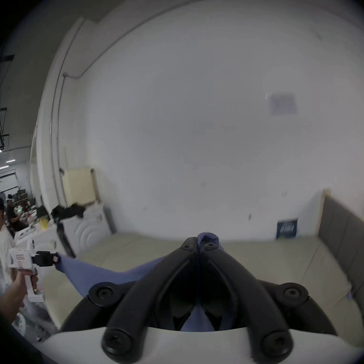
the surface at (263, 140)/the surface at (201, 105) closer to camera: the surface at (263, 140)
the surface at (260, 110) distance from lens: 0.736 m
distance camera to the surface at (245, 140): 0.828 m
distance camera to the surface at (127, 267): 0.821 m
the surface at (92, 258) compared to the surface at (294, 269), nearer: the surface at (294, 269)
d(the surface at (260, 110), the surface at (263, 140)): 0.222 m
